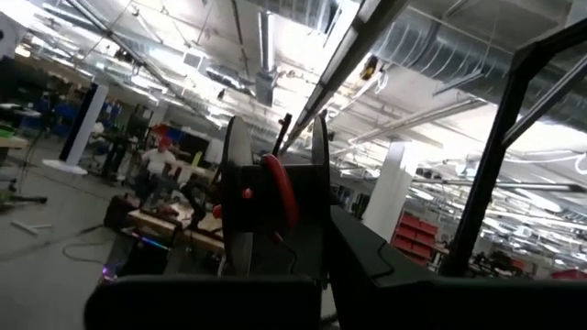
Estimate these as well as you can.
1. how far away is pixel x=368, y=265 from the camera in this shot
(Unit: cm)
6.3 cm
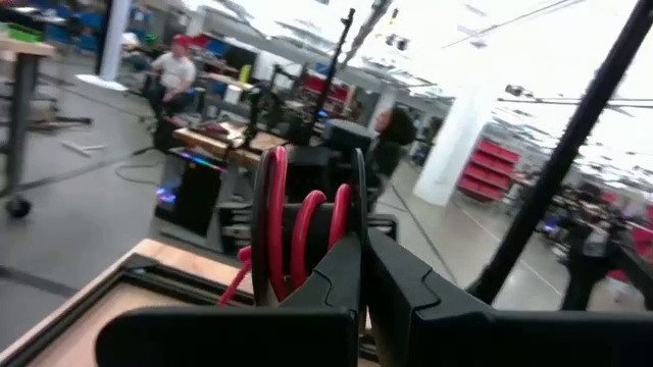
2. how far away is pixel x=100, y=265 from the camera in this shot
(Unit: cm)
186.7 cm
